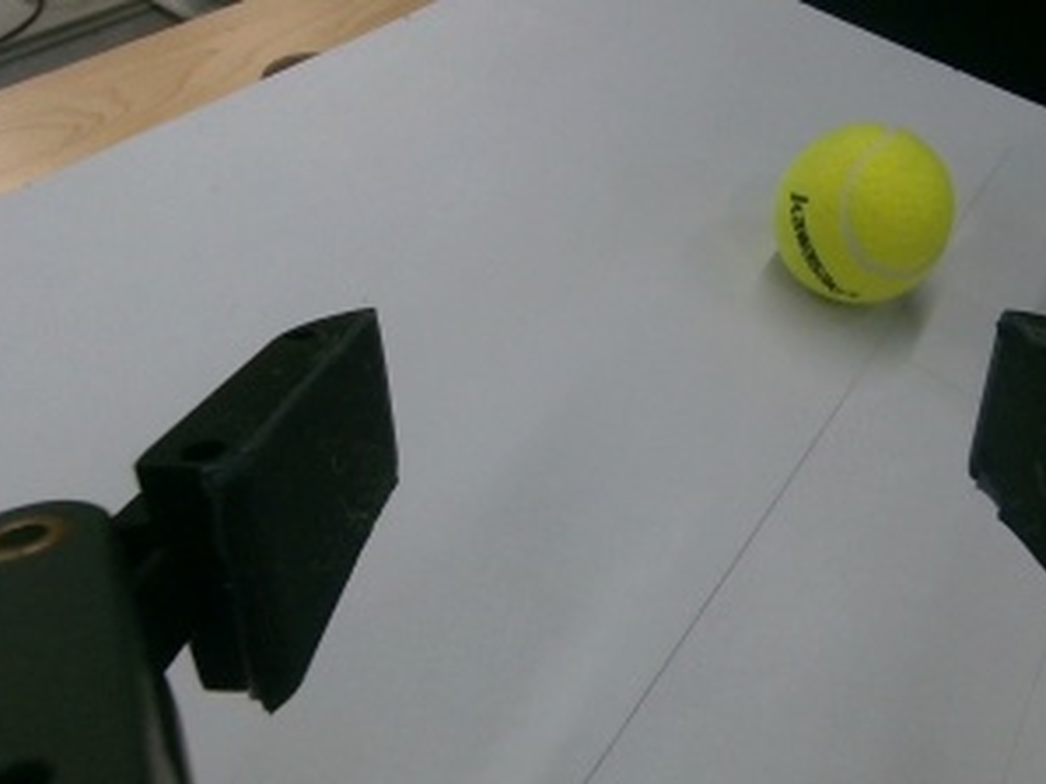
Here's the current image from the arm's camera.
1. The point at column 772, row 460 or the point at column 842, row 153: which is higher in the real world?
the point at column 842, row 153
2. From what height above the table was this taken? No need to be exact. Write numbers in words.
twenty-one centimetres
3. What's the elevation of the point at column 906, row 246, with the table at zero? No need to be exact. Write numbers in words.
four centimetres
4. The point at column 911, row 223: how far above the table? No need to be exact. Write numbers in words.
five centimetres
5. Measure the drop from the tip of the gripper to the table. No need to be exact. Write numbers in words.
twelve centimetres
